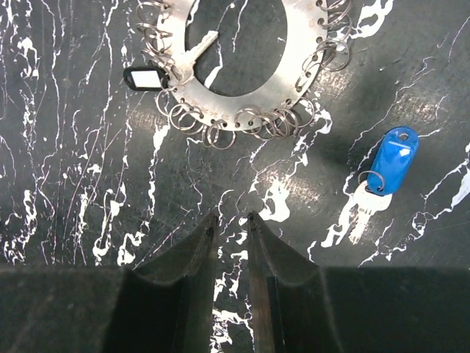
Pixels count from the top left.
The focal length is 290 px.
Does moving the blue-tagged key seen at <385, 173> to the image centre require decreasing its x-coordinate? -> yes
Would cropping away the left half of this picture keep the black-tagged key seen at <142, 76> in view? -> no
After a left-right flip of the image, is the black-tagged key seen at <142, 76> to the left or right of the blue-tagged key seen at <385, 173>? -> right
